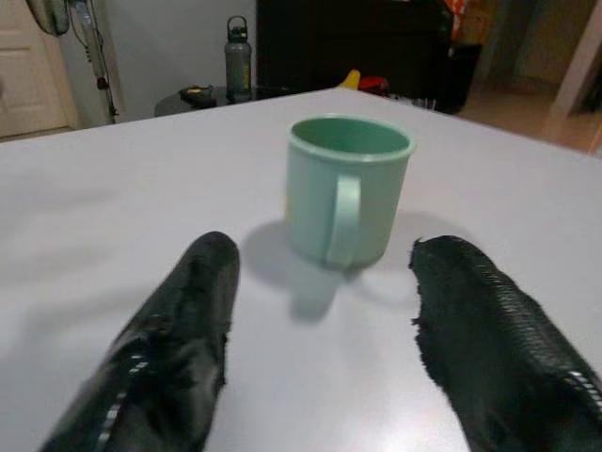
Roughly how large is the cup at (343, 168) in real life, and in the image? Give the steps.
True span: about 10.5 cm
Endpoints: (317, 261), (358, 116)
Apparent span = sqrt((358 - 317)^2 + (261 - 116)^2) = 151 px
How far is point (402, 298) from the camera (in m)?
0.22
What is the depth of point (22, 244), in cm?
25.2
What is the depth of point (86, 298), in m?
0.21
